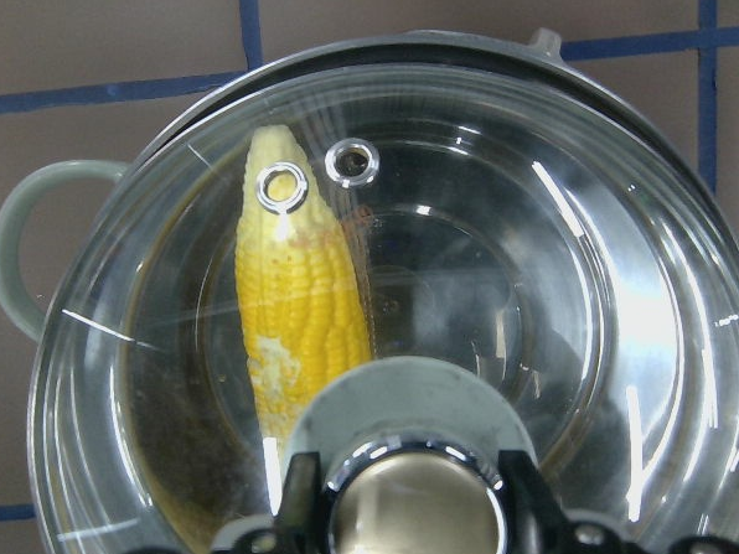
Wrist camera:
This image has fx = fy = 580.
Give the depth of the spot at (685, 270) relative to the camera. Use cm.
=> 19.1 cm.
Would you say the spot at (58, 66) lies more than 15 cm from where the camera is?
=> Yes.
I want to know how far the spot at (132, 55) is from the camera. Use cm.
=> 30.7 cm.
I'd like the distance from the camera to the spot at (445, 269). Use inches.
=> 10.0 in.
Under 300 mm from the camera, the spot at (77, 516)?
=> Yes.
